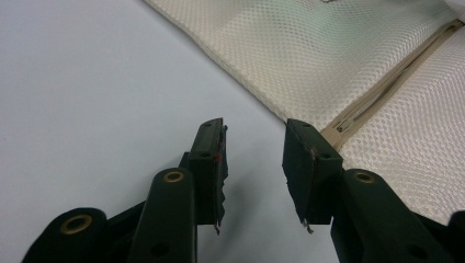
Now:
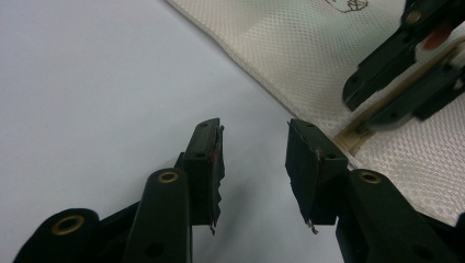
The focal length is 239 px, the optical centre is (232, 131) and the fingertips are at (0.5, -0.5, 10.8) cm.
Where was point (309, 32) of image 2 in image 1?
[289, 24]
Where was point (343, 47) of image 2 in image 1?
[326, 39]
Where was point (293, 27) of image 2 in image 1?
[272, 20]
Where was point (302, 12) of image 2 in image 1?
[281, 4]
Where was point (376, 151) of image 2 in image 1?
[359, 149]
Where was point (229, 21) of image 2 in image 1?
[206, 16]
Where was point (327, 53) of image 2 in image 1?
[308, 46]
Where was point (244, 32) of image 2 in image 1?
[220, 27]
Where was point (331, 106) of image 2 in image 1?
[312, 103]
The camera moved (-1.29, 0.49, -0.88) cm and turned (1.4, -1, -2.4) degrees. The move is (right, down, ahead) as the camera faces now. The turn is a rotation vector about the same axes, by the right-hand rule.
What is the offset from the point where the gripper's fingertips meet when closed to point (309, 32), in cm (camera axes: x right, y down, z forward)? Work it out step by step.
In image 1: (289, 24)
Lens distortion: small, but the shift is too small to rely on once the turn is undone
Estimated depth ≈ 21.0 cm
Right of the camera = (x - centre x) * depth / focal length = (309 - 232) * 21.0 / 239 = 6.8 cm
Down from the camera = (y - centre y) * depth / focal length = (32 - 131) * 21.0 / 239 = -8.7 cm
Offset = (right, down, depth) - fingertips = (6.8, -8.7, 21.0) - (0.5, -0.5, 10.8) = (6.3, -8.2, 10.2) cm
Would the fingertips close on that exact spot? no
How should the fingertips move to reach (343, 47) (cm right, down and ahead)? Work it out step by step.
In image 1: (326, 39)
Lens distortion: small
Without the rotation = (326, 39) rotated by (-1.4, 1, 2.4) degrees = (334, 49)
Shift in x = 334 - 343 = -9 px, too small to triangulate
Estimated depth ≈ 20.9 cm
Right of the camera = (x - centre x) * depth / focal length = (343 - 232) * 20.9 / 239 = 9.7 cm
Down from the camera = (y - centre y) * depth / focal length = (47 - 131) * 20.9 / 239 = -7.3 cm
Offset = (right, down, depth) - fingertips = (9.7, -7.3, 20.9) - (0.5, -0.5, 10.8) = (9.2, -6.8, 10.1) cm
Would the fingertips close on that exact spot? no
